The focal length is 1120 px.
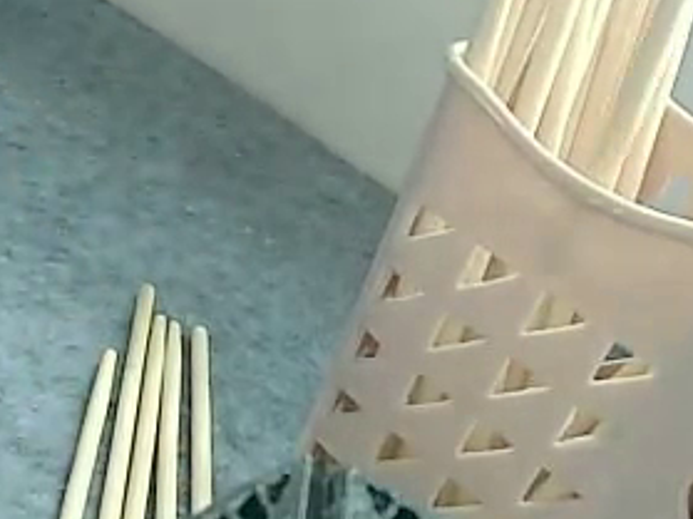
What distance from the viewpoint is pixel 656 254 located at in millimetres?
187

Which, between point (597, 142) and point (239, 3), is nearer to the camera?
point (597, 142)

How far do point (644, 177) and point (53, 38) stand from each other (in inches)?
14.58

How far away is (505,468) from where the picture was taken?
21.9cm

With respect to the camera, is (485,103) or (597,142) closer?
(485,103)

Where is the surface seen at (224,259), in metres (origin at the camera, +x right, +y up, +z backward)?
(-0.047, 0.000, -0.433)

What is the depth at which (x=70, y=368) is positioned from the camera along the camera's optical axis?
13.61 inches

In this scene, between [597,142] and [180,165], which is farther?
[180,165]

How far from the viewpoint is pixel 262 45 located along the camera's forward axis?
1.893ft

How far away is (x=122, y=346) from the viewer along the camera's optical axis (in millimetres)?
366

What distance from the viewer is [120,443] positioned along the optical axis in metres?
0.323

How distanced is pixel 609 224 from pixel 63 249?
0.830 feet

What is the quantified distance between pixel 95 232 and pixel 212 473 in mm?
126

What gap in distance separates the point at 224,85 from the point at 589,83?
14.49 inches

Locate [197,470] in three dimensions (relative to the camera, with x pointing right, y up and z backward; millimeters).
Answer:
(-43, -61, -325)

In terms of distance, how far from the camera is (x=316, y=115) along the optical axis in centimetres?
56.6

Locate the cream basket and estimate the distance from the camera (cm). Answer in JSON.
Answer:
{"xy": [575, 401], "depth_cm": 20.6}

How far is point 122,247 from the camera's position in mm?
416
